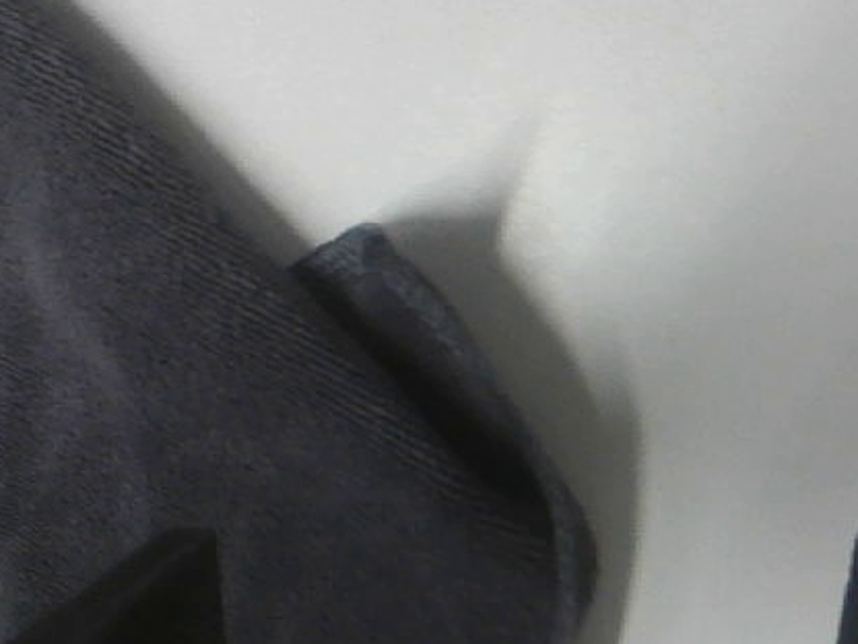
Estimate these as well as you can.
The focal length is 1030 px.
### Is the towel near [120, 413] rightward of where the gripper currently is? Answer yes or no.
No.

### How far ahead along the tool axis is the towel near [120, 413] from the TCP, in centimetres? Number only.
7.8

